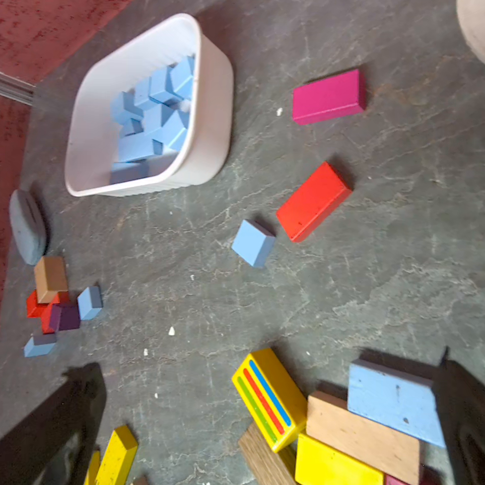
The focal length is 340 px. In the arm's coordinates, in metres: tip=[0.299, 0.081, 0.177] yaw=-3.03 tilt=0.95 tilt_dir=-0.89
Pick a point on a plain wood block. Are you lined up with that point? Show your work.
Plain wood block: at (362, 436)
Spot straight below the gripper: (420, 340)
Gap right in the image ≈ -0.038 m
Gap up in the image ≈ -0.055 m
Image right, in the arm's axes = (cos(yaw), sin(yaw)) = (cos(-3.03), sin(-3.03)) = (-0.994, -0.111)
Image up, in the arm's axes = (-sin(yaw), cos(yaw)) = (0.111, -0.994)
Move = gap right × image right + gap up × image up = -0.038 × (-0.994, -0.111) + (-0.055) × (0.111, -0.994) = (0.032, 0.059) m
Target = tip + move = (0.299, 0.081) + (0.032, 0.059) = (0.331, 0.140) m
Distance to move = √(0.032² + 0.059²) = 0.067 m
Lined up (within 0.02 m)? 0.067 ≥ 0.02, so no
